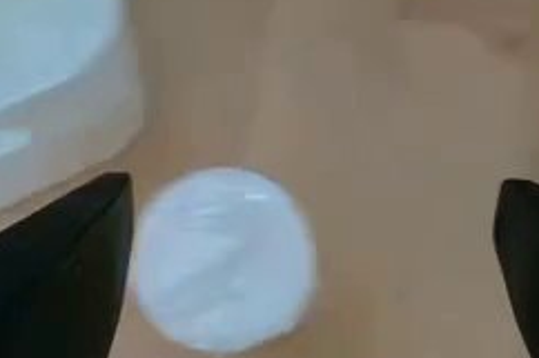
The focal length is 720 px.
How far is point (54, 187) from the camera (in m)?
0.255
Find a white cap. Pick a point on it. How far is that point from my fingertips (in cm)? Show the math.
Where the fingertips would meet: pixel (318, 215), depth ≈ 11.0 cm
White cap: pixel (226, 263), depth ≈ 17.7 cm
Ahead = object depth - fingertip depth = 17.7 - 11.0 = 6.7 cm
Right of the fingertips ≈ -1.6 cm
Down from the fingertips ≈ 2.4 cm
Total distance = √(ahead² + right² + down²) = √(6.7² + (-1.6)² + 2.4²) = 7.3 cm
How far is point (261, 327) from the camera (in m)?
0.172
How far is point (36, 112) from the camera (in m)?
0.192
